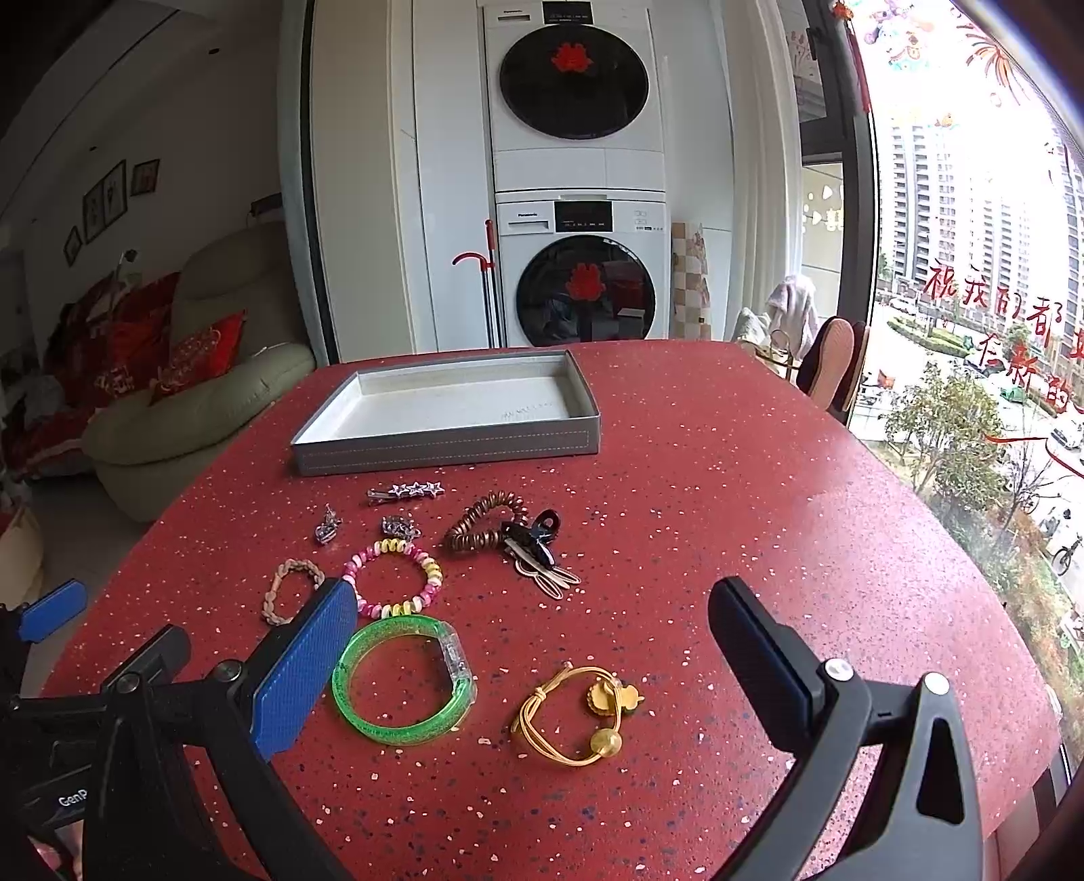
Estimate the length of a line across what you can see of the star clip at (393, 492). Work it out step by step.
Actual span ~ 6.2 cm
Endpoints: (367, 496), (442, 487)
Span in pixels = sqrt((442 - 367)**2 + (496 - 487)**2) = 76 px
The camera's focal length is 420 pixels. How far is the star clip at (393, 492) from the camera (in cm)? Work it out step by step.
Distance from the camera = focal length * actual span / span in pixels = 420 * 6.2 / 76 = 34.3 cm
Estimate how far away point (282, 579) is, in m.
0.25
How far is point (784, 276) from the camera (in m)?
1.00
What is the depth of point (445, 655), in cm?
18.7
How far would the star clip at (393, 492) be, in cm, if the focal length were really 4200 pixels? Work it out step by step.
Distance from the camera = focal length * actual span / span in pixels = 4200 * 6.2 / 76 = 342.6 cm
